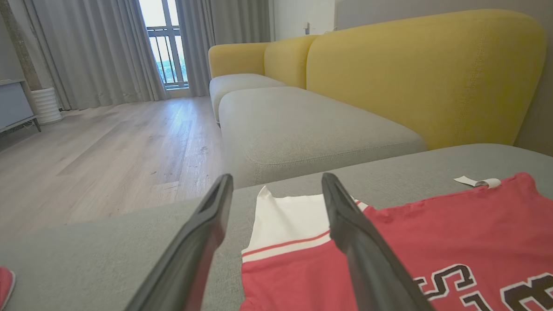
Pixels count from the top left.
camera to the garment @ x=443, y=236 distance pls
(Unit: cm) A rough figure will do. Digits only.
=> 24
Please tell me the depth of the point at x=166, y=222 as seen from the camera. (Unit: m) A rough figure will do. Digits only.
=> 0.31
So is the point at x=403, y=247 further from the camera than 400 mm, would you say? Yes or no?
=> No
